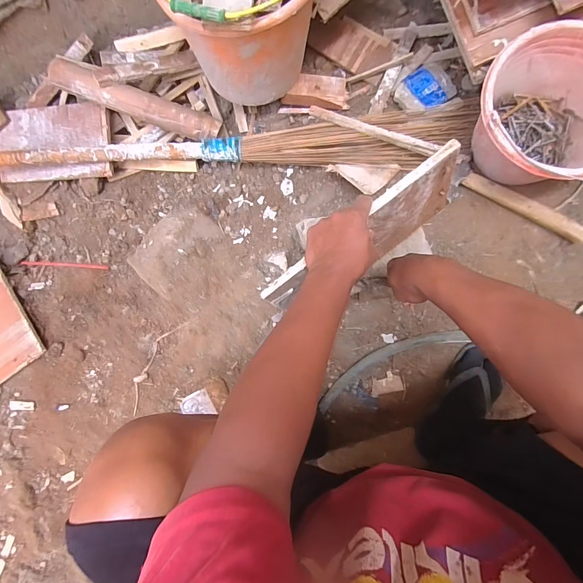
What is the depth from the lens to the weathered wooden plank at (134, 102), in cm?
71.4
